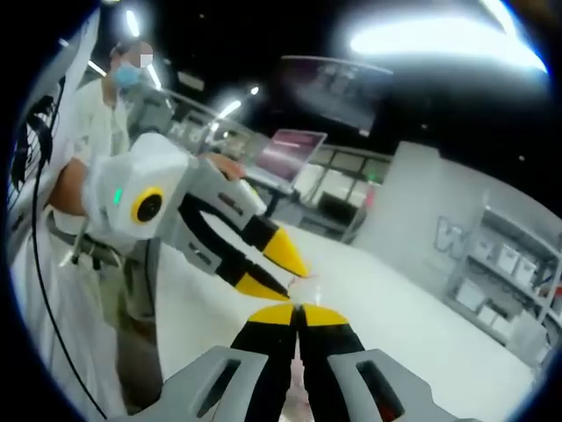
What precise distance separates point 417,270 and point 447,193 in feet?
4.16

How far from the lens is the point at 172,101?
9.975 ft

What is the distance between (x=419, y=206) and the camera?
2425 millimetres

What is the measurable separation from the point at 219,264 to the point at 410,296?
0.75 m

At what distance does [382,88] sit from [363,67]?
137mm

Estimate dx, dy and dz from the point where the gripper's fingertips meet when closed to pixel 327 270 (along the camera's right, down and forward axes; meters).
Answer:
(0.077, 0.083, 0.343)

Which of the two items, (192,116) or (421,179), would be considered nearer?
(421,179)

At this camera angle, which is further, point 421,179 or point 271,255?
point 421,179

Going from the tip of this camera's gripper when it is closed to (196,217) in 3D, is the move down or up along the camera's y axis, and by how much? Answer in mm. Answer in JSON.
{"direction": "up", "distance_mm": 56}

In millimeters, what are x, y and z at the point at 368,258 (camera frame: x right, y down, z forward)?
(442, 237, 1021)

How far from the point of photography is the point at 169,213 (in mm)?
130

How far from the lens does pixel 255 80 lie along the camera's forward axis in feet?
9.88

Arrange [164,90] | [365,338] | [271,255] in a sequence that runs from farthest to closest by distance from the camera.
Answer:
[164,90], [365,338], [271,255]

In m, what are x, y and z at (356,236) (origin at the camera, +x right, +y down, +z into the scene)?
(1.077, 0.309, 3.025)

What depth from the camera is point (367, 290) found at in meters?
0.46

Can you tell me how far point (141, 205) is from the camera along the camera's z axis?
90mm

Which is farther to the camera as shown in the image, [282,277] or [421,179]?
[421,179]

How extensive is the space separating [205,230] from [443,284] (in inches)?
114.19

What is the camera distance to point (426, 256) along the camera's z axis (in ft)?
7.16

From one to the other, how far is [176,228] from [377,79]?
0.80 metres

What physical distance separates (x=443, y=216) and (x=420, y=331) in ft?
8.78

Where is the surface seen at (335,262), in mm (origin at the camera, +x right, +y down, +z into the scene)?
(134, 144, 580)

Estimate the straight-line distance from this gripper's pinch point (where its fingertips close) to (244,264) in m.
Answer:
0.06

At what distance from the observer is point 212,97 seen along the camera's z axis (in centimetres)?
349.2

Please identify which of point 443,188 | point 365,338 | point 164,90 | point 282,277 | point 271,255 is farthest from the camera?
point 164,90

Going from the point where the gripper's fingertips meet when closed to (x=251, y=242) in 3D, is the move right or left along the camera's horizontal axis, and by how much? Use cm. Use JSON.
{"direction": "left", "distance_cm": 4.5}

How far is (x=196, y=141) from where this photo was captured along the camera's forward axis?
12.741 ft
